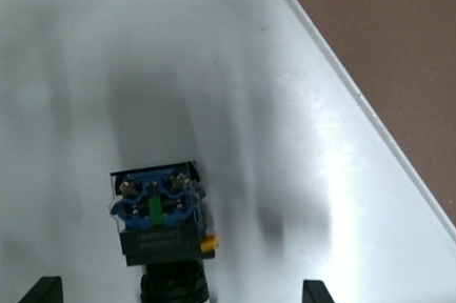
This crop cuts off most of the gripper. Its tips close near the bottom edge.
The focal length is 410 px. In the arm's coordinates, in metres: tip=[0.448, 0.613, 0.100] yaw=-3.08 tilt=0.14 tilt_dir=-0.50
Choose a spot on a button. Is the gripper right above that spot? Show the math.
Button: at (163, 250)
Going straight down, the gripper lands at: (187, 287)
Gap right in the picture ≈ -0.010 m
Gap up in the picture ≈ 0.015 m
Picture right, in the arm's axes = (cos(yaw), sin(yaw)) = (cos(-3.08), sin(-3.08)) = (-0.998, -0.062)
Picture up, in the arm's axes = (-sin(yaw), cos(yaw)) = (0.062, -0.998)
Move = gap right * picture right + gap up * picture up = -0.010 * (-0.998, -0.062) + 0.015 * (0.062, -0.998) = (0.011, -0.014) m
New position = tip + move = (0.448, 0.613) + (0.011, -0.014) = (0.459, 0.599) m
Distance to move = sqrt(0.011^2 + (-0.014)^2) = 0.018 m
Lined up (within 0.02 m)? 0.018 < 0.02, so yes
